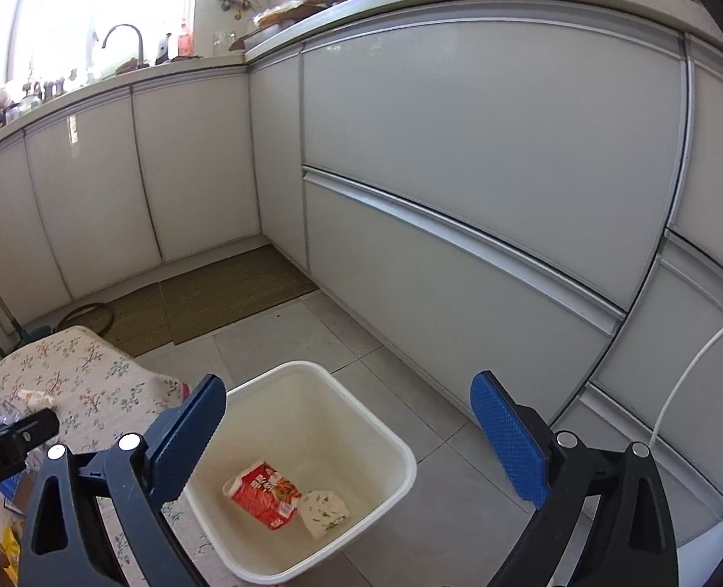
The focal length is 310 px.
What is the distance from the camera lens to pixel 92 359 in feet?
1.144

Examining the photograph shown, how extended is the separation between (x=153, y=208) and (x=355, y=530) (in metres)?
1.033

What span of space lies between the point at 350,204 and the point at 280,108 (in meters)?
0.383

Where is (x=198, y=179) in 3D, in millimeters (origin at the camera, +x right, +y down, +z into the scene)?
(-545, -385, 868)

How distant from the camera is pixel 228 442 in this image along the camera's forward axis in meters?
0.350

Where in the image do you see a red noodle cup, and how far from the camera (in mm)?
[265,495], 313 mm

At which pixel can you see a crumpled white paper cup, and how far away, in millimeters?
(325, 507), 351 millimeters

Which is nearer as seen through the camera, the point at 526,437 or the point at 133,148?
the point at 526,437

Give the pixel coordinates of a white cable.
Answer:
(693, 363)

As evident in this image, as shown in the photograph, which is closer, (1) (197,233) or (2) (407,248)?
(2) (407,248)

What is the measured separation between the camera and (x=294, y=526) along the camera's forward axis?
372 mm

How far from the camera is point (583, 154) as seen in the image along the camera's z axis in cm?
23.2

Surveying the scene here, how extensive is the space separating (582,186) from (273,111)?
0.788 meters

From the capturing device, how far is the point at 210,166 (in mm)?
873

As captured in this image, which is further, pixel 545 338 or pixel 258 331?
pixel 258 331

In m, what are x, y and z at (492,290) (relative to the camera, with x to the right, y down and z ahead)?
(0.182, -0.005, 0.399)

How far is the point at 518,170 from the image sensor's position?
0.306 meters

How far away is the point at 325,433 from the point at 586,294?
411 millimetres

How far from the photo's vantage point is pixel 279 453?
42.5 cm

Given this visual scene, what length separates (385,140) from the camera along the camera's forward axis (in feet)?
1.508
